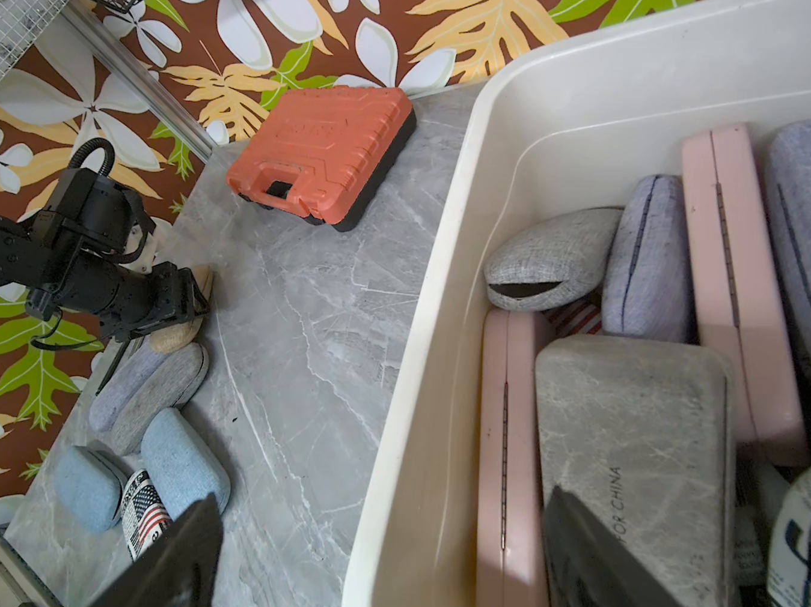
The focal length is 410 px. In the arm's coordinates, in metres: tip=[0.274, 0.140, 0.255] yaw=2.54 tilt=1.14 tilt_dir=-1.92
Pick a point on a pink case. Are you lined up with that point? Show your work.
Pink case: at (731, 282)
Where the gripper would land if it went straight down: (508, 561)
Error right in the picture ≈ 0.126 m
Error up in the picture ≈ 0.101 m
Picture right, in the arm's axes = (cos(yaw), sin(yaw)) = (cos(2.54), sin(2.54)) = (-0.824, 0.566)
Picture up, in the arm's axes = (-sin(yaw), cos(yaw)) = (-0.566, -0.824)
Move = error right · picture right + error up · picture up = 0.126 · (-0.824, 0.566) + 0.101 · (-0.566, -0.824) = (-0.161, -0.012) m
Target = tip + move = (0.274, 0.140) + (-0.161, -0.012) = (0.113, 0.128) m
Distance to move = √((-0.161)² + (-0.012)²) = 0.161 m
Lined up (within 0.02 m)? 0.161 ≥ 0.02, so no
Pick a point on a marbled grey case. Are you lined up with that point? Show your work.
Marbled grey case: at (633, 468)
Where the gripper would land if it went straight down: (508, 561)
Error right in the picture ≈ 0.061 m
Error up in the picture ≈ 0.027 m
Picture right, in the arm's axes = (cos(yaw), sin(yaw)) = (cos(2.54), sin(2.54)) = (-0.824, 0.566)
Picture up, in the arm's axes = (-sin(yaw), cos(yaw)) = (-0.566, -0.824)
Move = error right · picture right + error up · picture up = 0.061 · (-0.824, 0.566) + 0.027 · (-0.566, -0.824) = (-0.066, 0.012) m
Target = tip + move = (0.274, 0.140) + (-0.066, 0.012) = (0.208, 0.152) m
Distance to move = √((-0.066)² + 0.012²) = 0.067 m
Lined up (within 0.02 m)? 0.067 ≥ 0.02, so no
